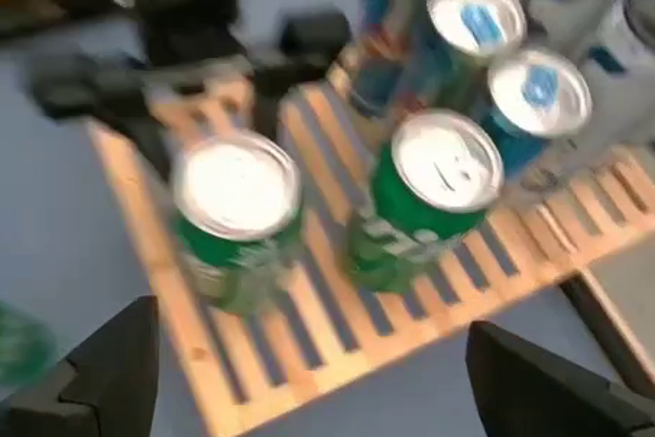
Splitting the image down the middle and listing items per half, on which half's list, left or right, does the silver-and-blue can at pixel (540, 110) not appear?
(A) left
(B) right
A
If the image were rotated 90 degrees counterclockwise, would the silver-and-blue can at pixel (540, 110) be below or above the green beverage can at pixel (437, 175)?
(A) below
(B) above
B
